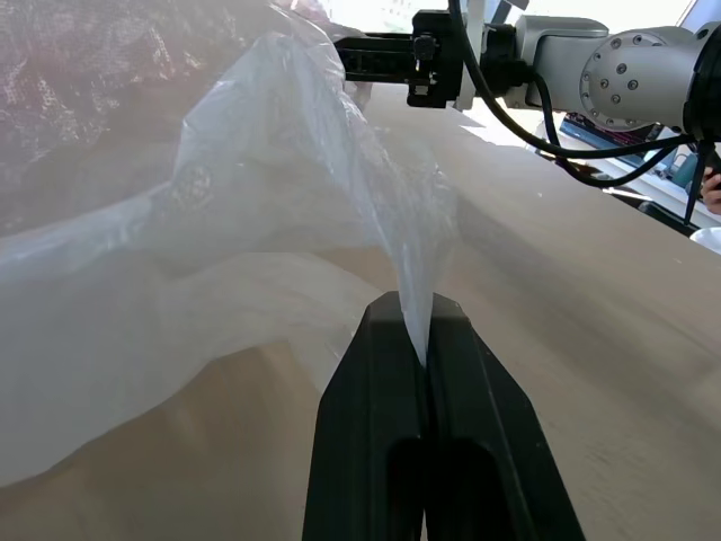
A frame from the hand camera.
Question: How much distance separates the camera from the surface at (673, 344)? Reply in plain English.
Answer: 10.6 inches from the camera.

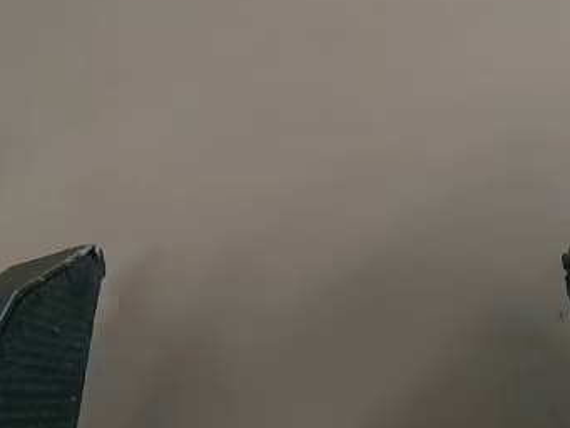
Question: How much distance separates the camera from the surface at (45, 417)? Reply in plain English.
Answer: 3.0 inches from the camera.

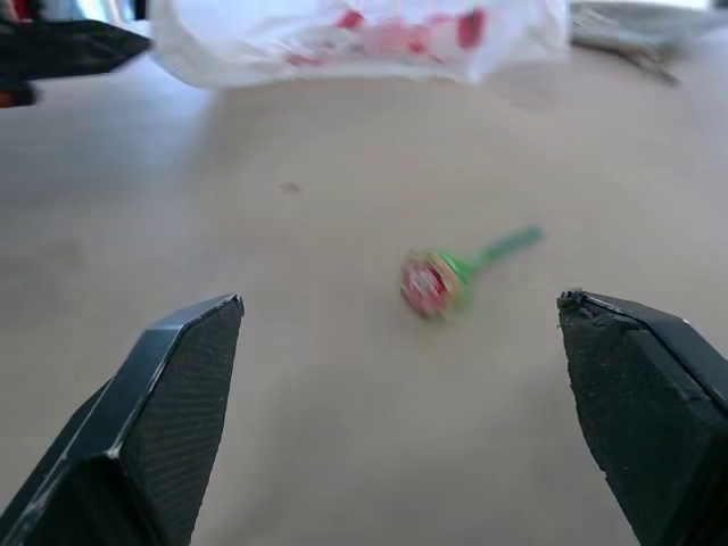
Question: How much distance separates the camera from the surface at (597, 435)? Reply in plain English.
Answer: 3.2 inches from the camera.

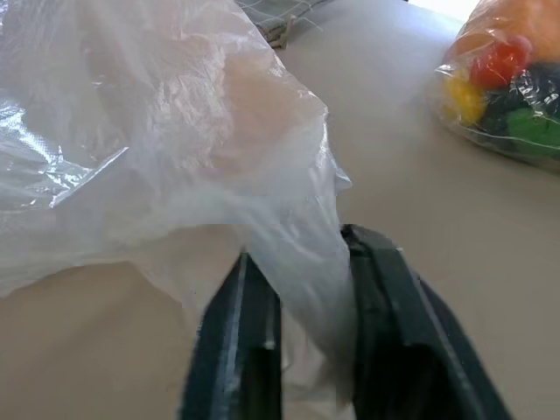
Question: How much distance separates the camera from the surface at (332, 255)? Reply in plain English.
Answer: 2.7 inches from the camera.

